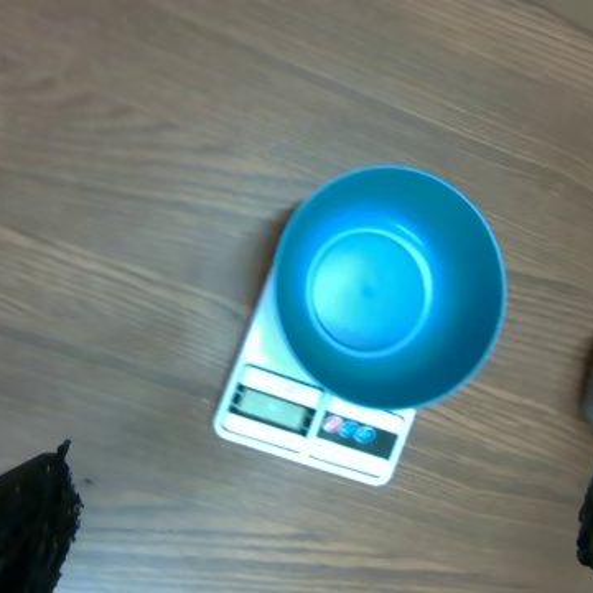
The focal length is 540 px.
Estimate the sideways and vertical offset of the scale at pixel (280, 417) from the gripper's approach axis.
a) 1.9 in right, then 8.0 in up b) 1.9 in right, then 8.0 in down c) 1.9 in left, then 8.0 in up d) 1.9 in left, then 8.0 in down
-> d
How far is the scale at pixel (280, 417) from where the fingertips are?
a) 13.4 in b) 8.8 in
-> a
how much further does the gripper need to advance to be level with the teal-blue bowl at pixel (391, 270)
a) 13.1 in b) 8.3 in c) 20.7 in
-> a
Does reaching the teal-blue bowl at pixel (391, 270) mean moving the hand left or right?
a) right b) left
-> a
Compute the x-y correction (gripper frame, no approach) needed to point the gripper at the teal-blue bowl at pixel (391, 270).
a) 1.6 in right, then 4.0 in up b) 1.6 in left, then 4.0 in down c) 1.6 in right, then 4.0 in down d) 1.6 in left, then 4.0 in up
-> c
